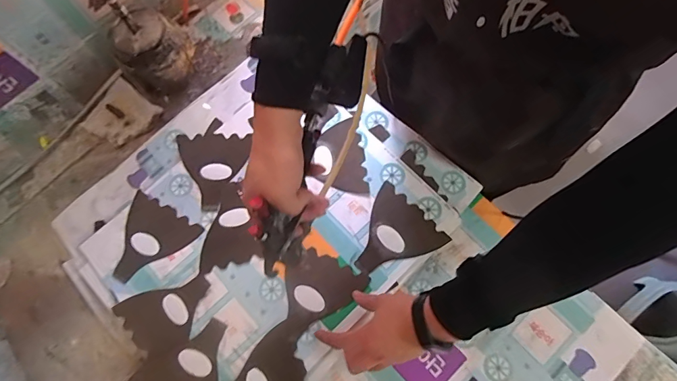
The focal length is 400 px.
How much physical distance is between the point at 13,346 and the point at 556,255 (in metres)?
0.748

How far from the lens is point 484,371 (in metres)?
0.565

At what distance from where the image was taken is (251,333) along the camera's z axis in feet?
1.867

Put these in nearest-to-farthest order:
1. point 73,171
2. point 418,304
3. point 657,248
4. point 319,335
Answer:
point 657,248
point 418,304
point 319,335
point 73,171

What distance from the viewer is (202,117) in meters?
0.691

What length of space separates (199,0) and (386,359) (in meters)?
0.693

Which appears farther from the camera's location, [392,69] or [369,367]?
[392,69]

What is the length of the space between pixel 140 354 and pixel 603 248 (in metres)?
0.586

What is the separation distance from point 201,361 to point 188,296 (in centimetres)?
9.2

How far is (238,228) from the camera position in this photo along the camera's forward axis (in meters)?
0.617

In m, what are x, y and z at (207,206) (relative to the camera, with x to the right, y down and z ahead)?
(-0.205, 0.025, 0.627)

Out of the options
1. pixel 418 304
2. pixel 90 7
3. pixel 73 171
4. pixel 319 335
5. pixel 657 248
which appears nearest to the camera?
pixel 657 248

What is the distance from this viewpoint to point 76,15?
1.990 feet

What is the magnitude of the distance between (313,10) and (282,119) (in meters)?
0.115

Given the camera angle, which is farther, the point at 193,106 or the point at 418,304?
the point at 193,106

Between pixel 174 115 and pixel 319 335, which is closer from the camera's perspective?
pixel 319 335

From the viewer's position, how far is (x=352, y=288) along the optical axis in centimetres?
58.3

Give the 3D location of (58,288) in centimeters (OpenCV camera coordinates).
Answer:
(-43.2, 15.2, 61.9)

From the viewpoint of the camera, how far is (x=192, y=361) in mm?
555

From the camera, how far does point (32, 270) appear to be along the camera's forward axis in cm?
62.9

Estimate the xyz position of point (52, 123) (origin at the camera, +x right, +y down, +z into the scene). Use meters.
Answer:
(-0.485, -0.113, 0.679)

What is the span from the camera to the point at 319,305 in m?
0.577

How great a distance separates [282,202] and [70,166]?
0.495 m
